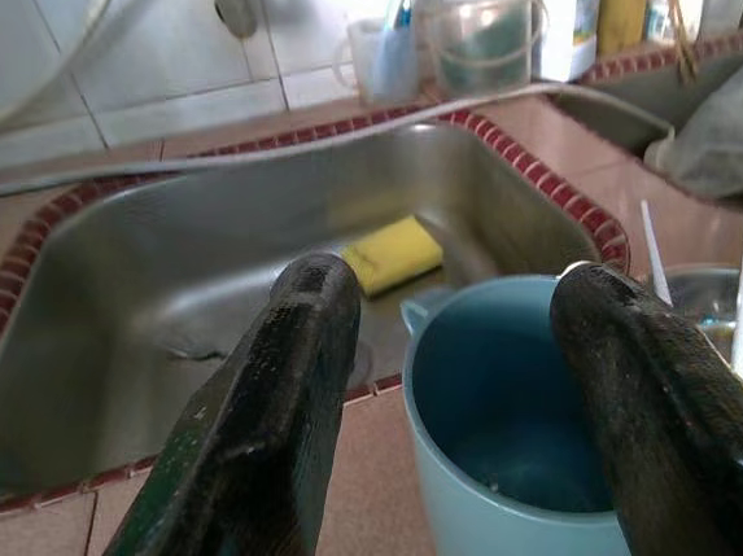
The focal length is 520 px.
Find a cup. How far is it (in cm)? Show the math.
Position in the image: (384, 53)
Opposite edges: (376, 20), (376, 103)
Size in pixels = 103 - 20 = 83 px
Real size ≈ 8.0 cm
Depth = focal length * real size / size in pixels = 520 * 8.0 / 83 = 50.1 cm
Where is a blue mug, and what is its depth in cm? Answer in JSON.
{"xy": [506, 451], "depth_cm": 21.2}
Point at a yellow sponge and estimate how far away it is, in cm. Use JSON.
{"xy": [398, 252], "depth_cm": 56.0}
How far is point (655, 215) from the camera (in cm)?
35.3
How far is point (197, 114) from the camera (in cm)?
54.6
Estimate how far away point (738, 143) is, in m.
0.58
